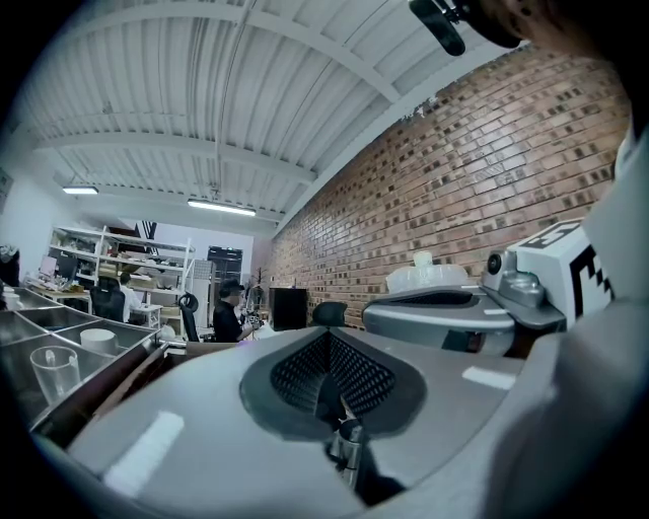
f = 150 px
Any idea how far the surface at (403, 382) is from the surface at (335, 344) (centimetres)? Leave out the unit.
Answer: 5
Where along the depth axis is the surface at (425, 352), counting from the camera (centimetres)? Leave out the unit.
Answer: 6
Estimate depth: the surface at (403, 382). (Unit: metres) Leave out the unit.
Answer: 0.04
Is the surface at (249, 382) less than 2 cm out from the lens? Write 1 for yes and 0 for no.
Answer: 0
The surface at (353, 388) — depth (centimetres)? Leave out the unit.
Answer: 7
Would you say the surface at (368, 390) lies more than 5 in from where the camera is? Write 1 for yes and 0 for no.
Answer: 0
